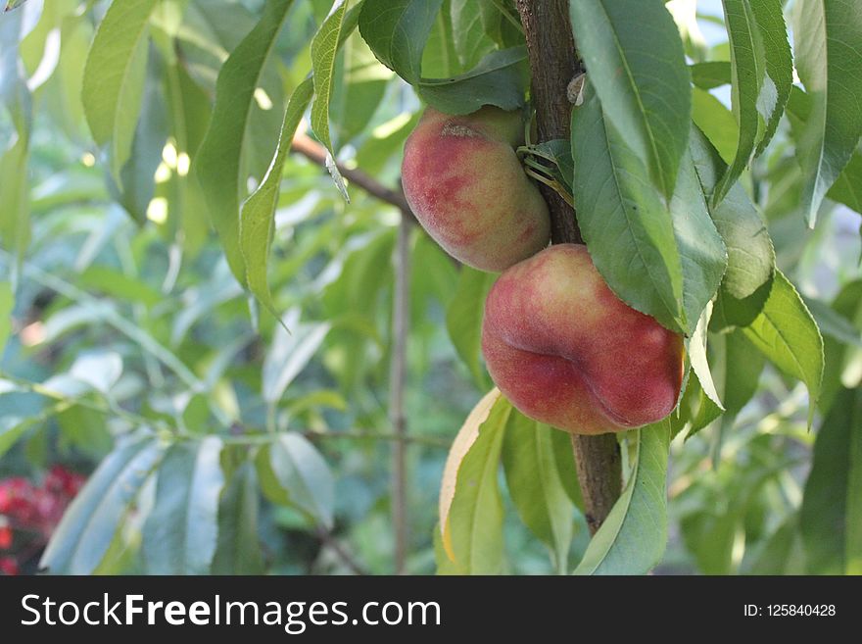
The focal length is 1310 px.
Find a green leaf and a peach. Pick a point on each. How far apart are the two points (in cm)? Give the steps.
Green leaf: pixel (625, 219), depth ≈ 37.1 cm
Peach: pixel (578, 348), depth ≈ 39.2 cm
Gap across the image ≈ 3.9 cm
Depth gap = 39.2 - 37.1 = 2.1 cm
Straight-line distance = √(gap across the image² + depth gap²) = √(3.9² + 2.1²) = 4.4 cm
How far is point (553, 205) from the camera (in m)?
0.419
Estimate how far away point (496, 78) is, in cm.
42.2
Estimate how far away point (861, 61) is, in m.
0.436
